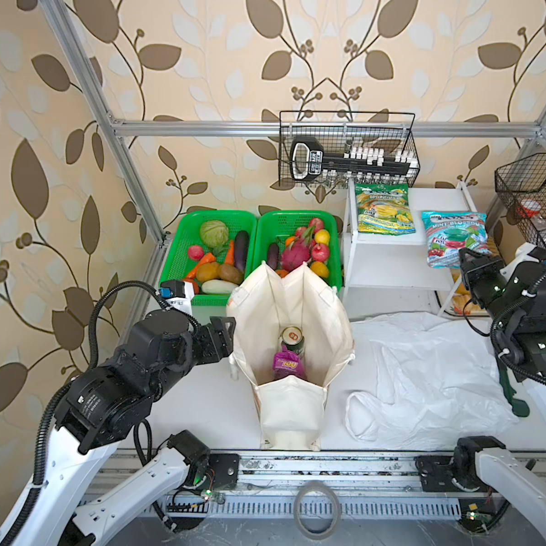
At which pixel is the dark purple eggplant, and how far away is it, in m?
(241, 240), 1.160 m
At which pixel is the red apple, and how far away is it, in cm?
(320, 252), 108.2 cm
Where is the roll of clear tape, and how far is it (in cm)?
(327, 489), 74.9 cm
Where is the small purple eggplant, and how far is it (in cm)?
(273, 250), 114.6 cm
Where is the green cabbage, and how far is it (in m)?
(214, 233), 1.130 m
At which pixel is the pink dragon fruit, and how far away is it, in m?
(299, 253), 1.070 m
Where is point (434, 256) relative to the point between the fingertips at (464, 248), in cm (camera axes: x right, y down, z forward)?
-5.9, 1.7, 0.6
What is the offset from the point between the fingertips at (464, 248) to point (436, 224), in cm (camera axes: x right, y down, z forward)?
-3.8, -5.5, 4.7
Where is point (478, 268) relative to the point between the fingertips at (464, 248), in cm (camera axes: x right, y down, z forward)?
-2.3, 4.2, -9.7
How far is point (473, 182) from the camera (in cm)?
108.4
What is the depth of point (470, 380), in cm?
88.1
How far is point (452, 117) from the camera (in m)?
0.920
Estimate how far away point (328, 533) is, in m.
0.654
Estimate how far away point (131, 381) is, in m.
0.430
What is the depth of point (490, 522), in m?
0.694
